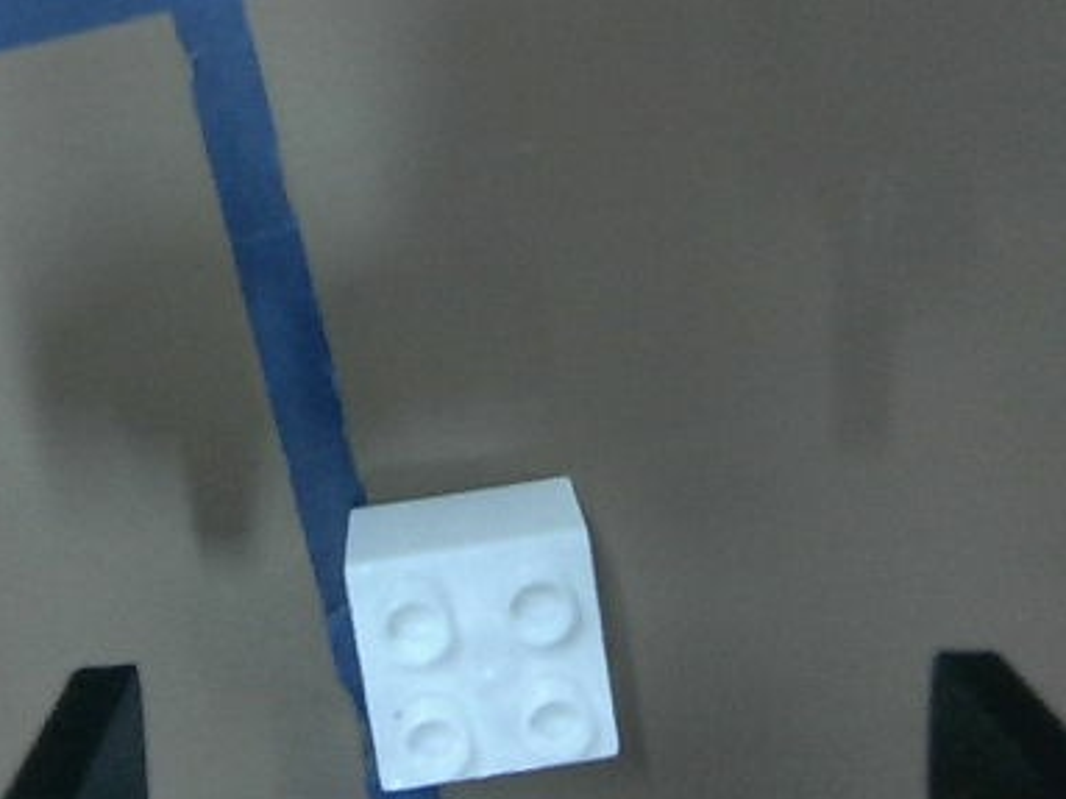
I'd like to know the width of the block at <471, 597>. (Unit: centimeters) No need to be exact. 3
